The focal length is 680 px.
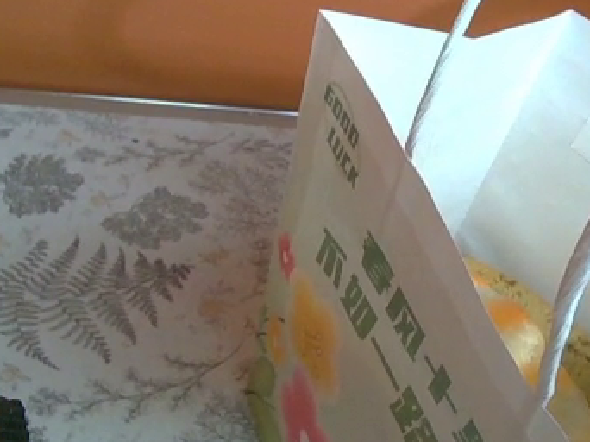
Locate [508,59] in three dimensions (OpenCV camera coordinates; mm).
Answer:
(85, -64, 262)

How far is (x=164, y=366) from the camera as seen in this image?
16.58 inches

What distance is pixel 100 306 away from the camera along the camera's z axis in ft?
1.451

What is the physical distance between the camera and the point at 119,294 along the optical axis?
45.0cm

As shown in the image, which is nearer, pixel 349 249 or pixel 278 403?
pixel 349 249

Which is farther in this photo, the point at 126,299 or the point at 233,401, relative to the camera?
the point at 126,299

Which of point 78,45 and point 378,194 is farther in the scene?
point 78,45

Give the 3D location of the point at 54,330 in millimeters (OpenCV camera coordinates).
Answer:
(-147, 67, 425)

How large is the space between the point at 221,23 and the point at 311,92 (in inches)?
13.78

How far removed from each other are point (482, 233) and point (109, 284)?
24.9 centimetres

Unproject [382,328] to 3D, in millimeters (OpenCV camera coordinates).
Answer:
(28, 35, 219)

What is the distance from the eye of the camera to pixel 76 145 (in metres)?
0.531

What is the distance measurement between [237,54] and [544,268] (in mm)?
364

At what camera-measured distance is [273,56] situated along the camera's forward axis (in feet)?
1.938

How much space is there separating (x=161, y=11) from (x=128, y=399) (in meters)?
0.311

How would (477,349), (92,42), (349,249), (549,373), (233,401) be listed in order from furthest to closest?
(92,42) > (233,401) > (349,249) > (477,349) > (549,373)

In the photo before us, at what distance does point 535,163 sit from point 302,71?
13.56 inches

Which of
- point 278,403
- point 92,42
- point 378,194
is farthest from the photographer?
point 92,42

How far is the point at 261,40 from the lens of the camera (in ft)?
1.896

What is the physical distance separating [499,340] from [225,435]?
27.7 centimetres

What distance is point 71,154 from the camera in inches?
20.64

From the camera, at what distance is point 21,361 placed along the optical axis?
1.338 feet

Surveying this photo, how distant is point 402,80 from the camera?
238 millimetres
